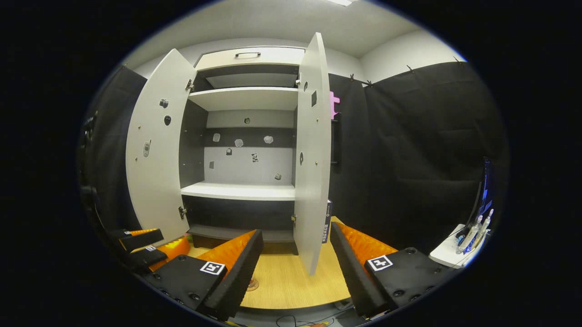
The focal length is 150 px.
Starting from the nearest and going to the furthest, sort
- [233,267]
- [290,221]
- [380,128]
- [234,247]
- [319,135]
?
[233,267] < [234,247] < [319,135] < [290,221] < [380,128]

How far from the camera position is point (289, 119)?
861mm

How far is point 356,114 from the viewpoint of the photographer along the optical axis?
1.125 meters

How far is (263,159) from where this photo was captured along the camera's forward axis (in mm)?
859

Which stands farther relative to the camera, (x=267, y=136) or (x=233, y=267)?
(x=267, y=136)

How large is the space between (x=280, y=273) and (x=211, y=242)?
411 mm

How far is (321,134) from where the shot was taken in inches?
11.37

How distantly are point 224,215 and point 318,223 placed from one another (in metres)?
0.638

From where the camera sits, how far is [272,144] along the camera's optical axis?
861 millimetres

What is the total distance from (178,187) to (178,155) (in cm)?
14.6

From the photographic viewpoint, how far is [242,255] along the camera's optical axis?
0.295 ft

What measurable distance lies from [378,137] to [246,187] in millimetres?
1135

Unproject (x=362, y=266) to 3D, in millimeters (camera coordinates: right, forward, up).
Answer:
(47, 65, -74)

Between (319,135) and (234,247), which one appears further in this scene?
(319,135)

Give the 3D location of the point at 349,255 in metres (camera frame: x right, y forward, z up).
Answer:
(0.043, 0.083, -0.074)

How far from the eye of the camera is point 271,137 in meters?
0.855

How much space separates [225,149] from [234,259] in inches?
32.58

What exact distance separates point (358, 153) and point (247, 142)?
879 mm

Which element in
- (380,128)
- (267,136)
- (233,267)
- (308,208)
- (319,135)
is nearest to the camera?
(233,267)

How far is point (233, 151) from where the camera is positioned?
81.7 cm

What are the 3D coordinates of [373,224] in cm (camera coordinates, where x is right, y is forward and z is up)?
(74.3, 106.4, -58.9)

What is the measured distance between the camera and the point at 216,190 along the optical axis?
55.8cm
